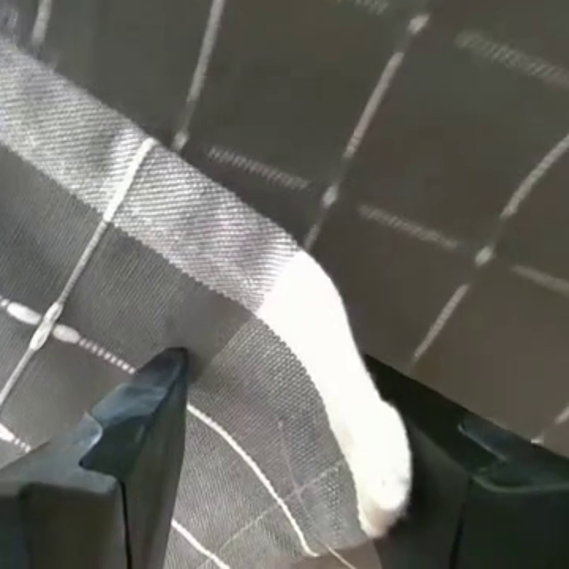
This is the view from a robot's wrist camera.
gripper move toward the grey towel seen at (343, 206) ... Right 1 centimetre / up 4 centimetres / forward 0 centimetres.
